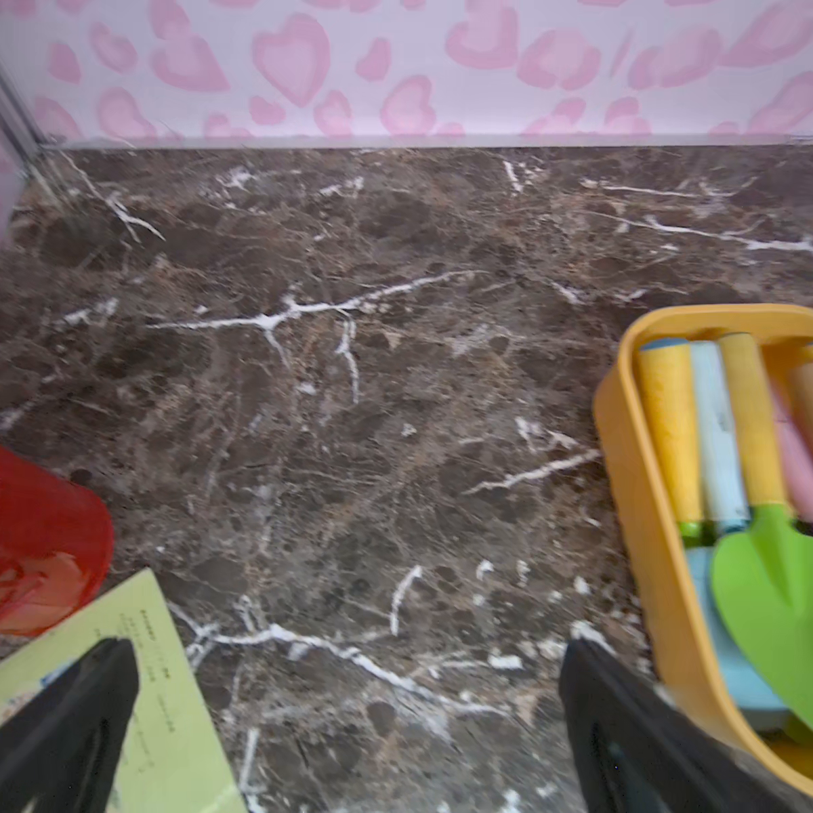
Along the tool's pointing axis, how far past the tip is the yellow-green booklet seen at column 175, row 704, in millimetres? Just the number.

103

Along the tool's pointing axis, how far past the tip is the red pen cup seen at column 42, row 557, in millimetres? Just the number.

118

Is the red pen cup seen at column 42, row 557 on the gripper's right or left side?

left

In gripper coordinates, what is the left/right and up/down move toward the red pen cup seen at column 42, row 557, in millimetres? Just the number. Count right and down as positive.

-160, 87

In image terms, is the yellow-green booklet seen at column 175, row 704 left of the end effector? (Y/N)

Y

